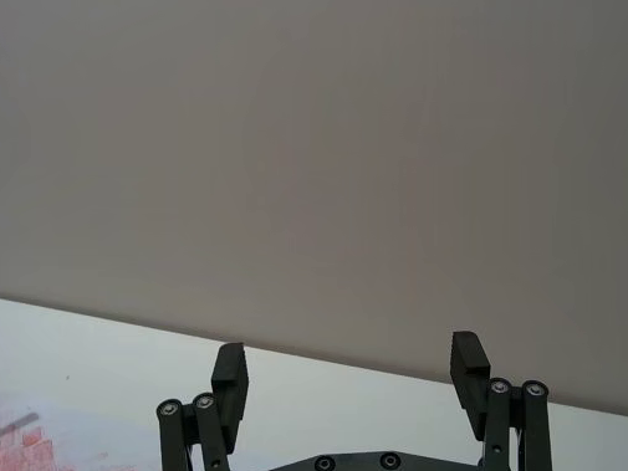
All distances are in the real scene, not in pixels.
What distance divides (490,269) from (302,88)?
0.21m

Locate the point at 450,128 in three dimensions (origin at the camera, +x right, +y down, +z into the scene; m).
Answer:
(0.101, -0.079, 0.355)

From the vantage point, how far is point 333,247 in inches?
16.63

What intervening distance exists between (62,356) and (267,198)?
0.796ft

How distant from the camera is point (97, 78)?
42.4 cm

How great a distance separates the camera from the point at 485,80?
33.5 cm

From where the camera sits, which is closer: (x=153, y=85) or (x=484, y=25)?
(x=484, y=25)

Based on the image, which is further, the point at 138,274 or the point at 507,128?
the point at 138,274

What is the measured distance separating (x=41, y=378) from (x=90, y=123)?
8.92 inches

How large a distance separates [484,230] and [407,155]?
0.09 meters

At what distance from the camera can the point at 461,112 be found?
1.142 feet

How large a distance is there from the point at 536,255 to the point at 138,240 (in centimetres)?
36.0

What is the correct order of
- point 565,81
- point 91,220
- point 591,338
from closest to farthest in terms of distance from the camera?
1. point 565,81
2. point 591,338
3. point 91,220

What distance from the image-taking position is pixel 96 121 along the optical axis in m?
0.44

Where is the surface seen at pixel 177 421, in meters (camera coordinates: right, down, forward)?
(-0.037, 0.051, 0.135)

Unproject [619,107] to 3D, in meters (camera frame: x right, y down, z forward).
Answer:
(0.208, -0.087, 0.317)

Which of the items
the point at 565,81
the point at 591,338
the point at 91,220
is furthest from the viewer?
the point at 91,220

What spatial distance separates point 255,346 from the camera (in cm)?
49.1

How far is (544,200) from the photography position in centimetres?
35.6

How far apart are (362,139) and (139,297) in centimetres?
28.7

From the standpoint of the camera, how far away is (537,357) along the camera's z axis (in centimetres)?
41.3

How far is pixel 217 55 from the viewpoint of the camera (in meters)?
0.39

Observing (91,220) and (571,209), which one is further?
(91,220)
